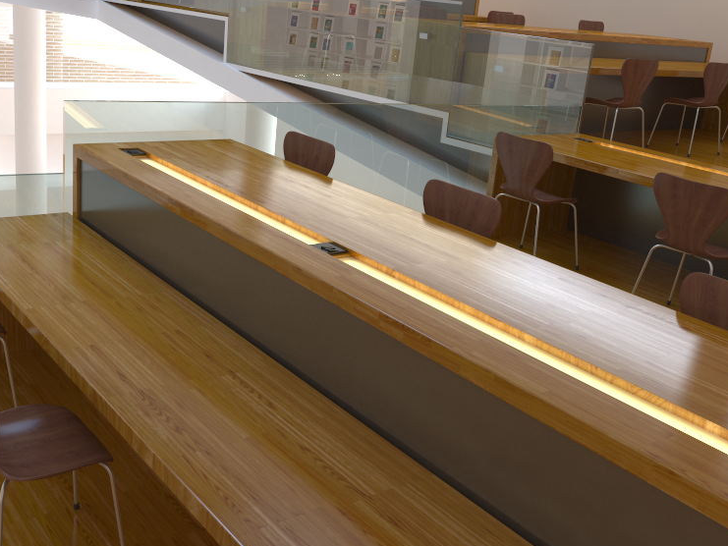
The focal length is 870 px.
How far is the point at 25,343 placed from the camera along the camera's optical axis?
150 inches

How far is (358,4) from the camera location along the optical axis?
6729 millimetres

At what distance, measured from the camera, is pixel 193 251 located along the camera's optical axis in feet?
9.54

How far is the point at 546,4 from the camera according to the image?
10.0 metres

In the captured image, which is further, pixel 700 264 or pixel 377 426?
pixel 700 264

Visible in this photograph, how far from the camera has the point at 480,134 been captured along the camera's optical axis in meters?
5.01

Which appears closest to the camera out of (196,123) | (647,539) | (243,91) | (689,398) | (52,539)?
(647,539)

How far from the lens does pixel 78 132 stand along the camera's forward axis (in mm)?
3737

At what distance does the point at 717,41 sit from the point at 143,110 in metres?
6.58

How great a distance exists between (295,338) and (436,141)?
2.62 metres

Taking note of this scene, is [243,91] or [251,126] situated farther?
[243,91]

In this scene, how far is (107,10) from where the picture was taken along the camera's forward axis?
31.5 feet

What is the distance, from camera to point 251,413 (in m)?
2.22

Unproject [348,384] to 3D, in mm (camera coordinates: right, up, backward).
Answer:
(-42, -291, -2288)

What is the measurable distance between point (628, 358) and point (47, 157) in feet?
47.2

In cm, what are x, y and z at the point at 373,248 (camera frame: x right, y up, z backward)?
(3, 7, -262)

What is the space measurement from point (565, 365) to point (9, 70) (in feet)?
45.4

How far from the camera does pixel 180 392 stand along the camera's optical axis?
90.2 inches

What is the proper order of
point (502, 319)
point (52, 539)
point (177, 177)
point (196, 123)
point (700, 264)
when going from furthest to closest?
point (700, 264)
point (196, 123)
point (177, 177)
point (52, 539)
point (502, 319)

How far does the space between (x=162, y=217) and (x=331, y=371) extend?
106 centimetres

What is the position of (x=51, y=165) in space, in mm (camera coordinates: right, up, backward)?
(-5410, 1862, -14942)

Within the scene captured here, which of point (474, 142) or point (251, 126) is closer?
point (251, 126)

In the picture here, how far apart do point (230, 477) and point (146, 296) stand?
114cm
